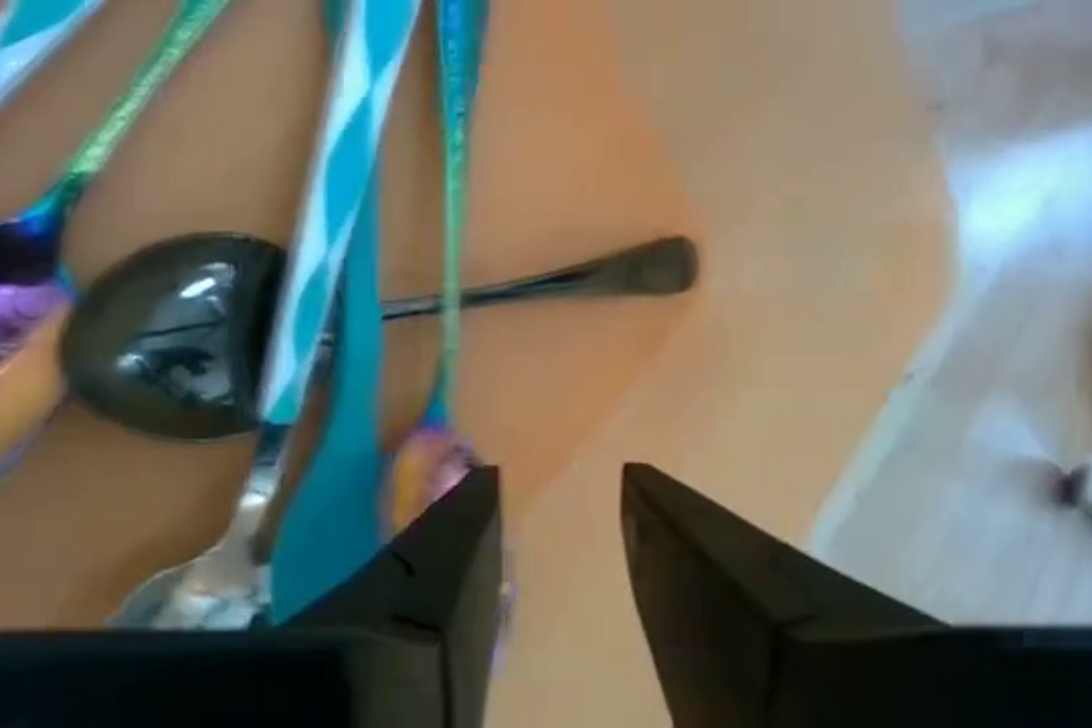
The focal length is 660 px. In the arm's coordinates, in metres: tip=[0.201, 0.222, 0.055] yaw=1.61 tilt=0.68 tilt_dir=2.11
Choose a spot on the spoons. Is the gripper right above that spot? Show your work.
Spoons: at (166, 365)
Where the gripper would land: (415, 448)
Gap right in the image ≈ -0.052 m
Gap up in the image ≈ 0.021 m
Image right, in the arm's axes = (cos(yaw), sin(yaw)) = (cos(1.61), sin(1.61)) = (-0.039, 0.999)
Image up, in the arm's axes = (-sin(yaw), cos(yaw)) = (-0.999, -0.039)
Move = gap right × image right + gap up × image up = -0.052 × (-0.039, 0.999) + 0.021 × (-0.999, -0.039) = (-0.019, -0.053) m
Goal = tip + move = (0.201, 0.222) + (-0.019, -0.053) = (0.182, 0.169) m
Length of the move = √((-0.019)² + (-0.053)²) = 0.056 m
Lined up (within 0.02 m)? 0.056 ≥ 0.02, so no
